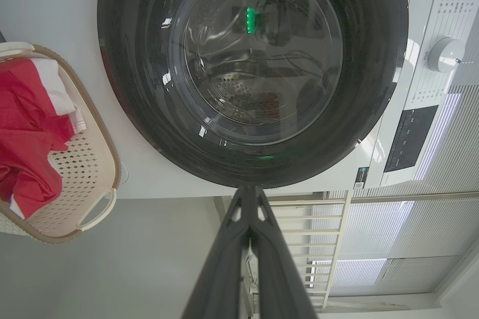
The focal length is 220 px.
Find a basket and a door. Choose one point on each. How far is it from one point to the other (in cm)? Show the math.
Basket: pixel (100, 155), depth ≈ 47.1 cm
Door: pixel (371, 89), depth ≈ 36.1 cm
Offset in the image plane ≈ 55.0 cm
Depth offset = 47.1 - 36.1 = 11.0 cm
Total distance = √(offset in the image plane² + depth offset²) = √(55.0² + 11.0²) = 56.1 cm
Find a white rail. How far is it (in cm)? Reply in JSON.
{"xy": [346, 214], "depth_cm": 190.3}
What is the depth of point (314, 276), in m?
2.735
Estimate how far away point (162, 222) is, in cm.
92.7
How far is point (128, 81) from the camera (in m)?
0.365
